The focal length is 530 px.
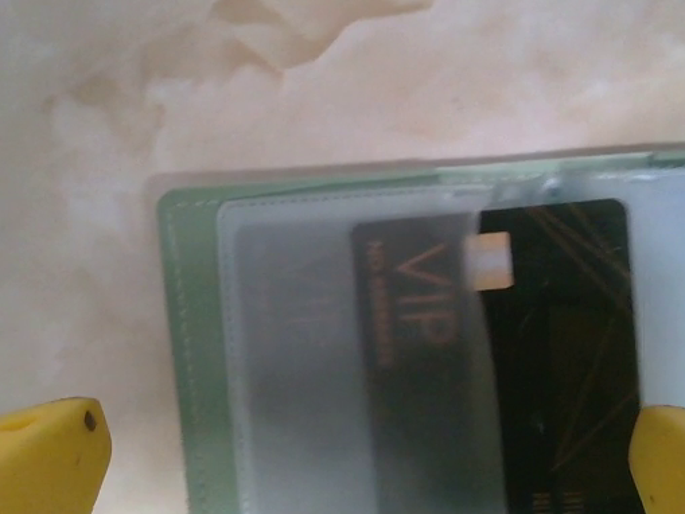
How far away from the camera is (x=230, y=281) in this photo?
118 millimetres

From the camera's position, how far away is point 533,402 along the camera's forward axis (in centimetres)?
11.0

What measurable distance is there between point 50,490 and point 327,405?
53 mm

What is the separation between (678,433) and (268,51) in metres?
0.104

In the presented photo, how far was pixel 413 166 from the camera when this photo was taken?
112mm

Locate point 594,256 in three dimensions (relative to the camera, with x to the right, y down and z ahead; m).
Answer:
(0.052, 0.000, 0.108)

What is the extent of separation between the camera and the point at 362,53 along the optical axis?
0.111 meters

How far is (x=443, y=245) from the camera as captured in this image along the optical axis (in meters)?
0.110

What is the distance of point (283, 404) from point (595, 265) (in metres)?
0.073

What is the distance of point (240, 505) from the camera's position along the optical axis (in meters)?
0.122

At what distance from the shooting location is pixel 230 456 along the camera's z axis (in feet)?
0.398

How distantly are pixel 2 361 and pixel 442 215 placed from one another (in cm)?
10.5

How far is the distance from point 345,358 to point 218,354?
28 millimetres

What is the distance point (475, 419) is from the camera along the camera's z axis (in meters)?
0.112

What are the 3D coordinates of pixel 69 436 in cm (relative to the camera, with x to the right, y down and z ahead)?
(-4.3, 2.8, 8.6)

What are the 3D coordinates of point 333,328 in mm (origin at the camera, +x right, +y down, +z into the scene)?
(-2, 15, 115)

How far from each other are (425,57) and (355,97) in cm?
1.7

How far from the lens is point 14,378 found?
12.4cm
